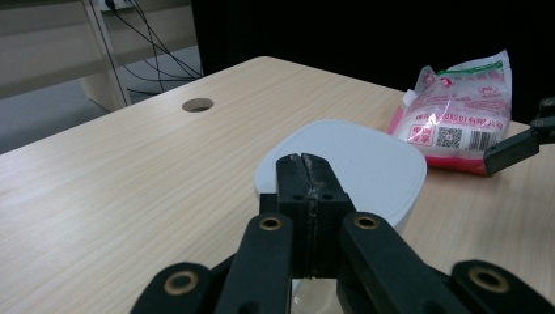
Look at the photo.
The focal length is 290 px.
Query: how far is the point at <306, 202> from the lid at <356, 172> in real life
I need it in cm. No need to be exact. Spell it out.
Result: seven centimetres
Query: For this image, is the lid at <356, 172> less than 8 centimetres away from the camera?
Result: no
Query: does the point at <259, 237> sit closer to the lens than the point at <431, 259> does
Result: yes
Query: Depth of the point at <207, 139> from the viewer in cm? No need to be exact. Spell it out.
Result: thirty-seven centimetres
